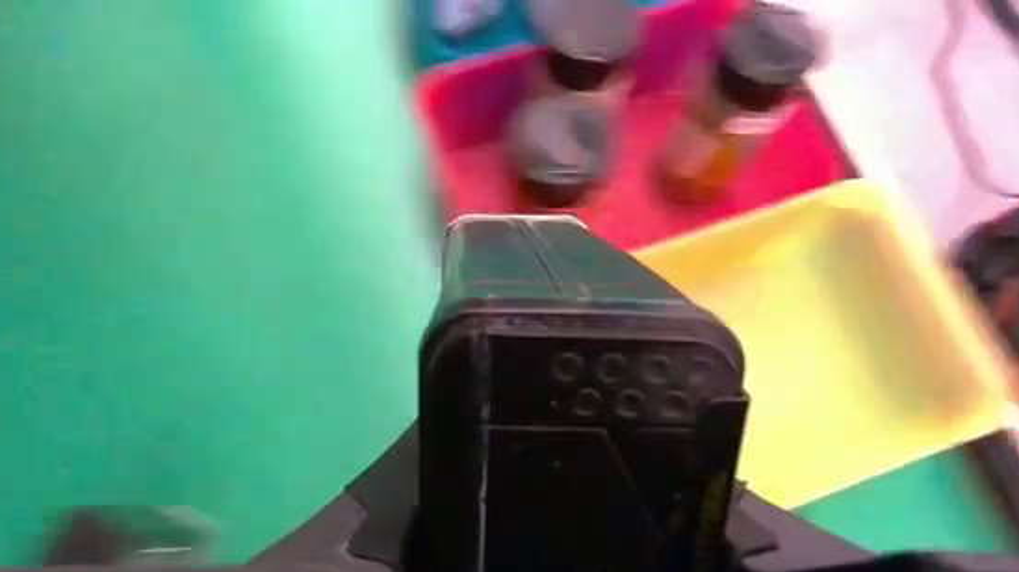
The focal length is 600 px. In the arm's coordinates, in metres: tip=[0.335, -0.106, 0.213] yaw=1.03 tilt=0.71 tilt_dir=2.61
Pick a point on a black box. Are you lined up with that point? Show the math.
Black box: pixel (580, 372)
Where the gripper would land if lowered straight down: (525, 441)
Offset right in the image: about 0.002 m
Offset up in the image: about -0.003 m
Image right, in the arm's axes = (cos(yaw), sin(yaw)) = (cos(1.03), sin(1.03)) = (0.515, 0.857)
Image up, in the arm's axes = (-sin(yaw), cos(yaw)) = (-0.857, 0.515)
Move = offset right * image right + offset up * image up = 0.002 * (0.515, 0.857) + (-0.003) * (-0.857, 0.515) = (0.004, 0.000) m
New position = tip + move = (0.335, -0.106) + (0.004, 0.000) = (0.339, -0.106) m
Distance to move = sqrt(0.004^2 + 0.000^2) = 0.004 m
Lined up (within 0.02 m)? 0.004 < 0.02, so yes
